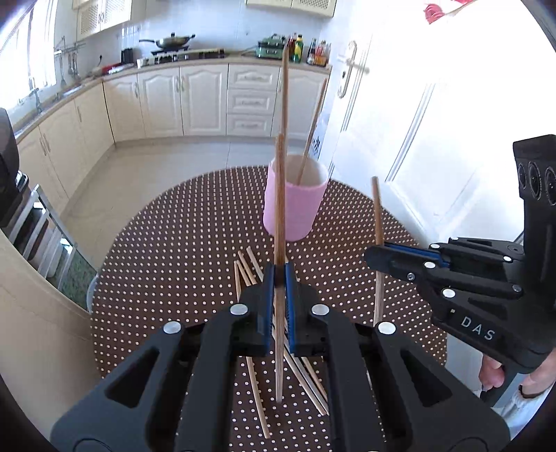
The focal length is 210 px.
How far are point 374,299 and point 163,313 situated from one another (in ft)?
0.956

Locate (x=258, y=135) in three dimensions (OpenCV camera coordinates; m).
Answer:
(-0.189, -0.687, 1.783)

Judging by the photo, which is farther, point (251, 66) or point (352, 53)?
point (251, 66)

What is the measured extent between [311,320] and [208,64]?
1.742m

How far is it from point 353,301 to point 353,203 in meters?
0.207

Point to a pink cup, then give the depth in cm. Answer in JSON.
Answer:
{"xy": [295, 203], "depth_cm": 28.3}

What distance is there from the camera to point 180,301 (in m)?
0.239

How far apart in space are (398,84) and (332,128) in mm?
396

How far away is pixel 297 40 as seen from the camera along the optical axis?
1.316 m

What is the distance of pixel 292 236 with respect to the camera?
1.078ft

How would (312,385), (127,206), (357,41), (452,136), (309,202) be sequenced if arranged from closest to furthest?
(312,385) → (309,202) → (452,136) → (357,41) → (127,206)

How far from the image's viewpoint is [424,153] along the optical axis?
42.9cm

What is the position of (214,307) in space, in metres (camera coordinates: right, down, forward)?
(-0.082, 0.116, 0.243)

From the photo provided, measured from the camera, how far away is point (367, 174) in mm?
659

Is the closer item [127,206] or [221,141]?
[127,206]

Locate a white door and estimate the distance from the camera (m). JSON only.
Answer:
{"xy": [417, 104], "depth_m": 0.405}

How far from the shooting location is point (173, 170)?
56.09 inches

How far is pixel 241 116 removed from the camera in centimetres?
162.8

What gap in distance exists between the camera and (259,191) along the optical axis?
396 mm
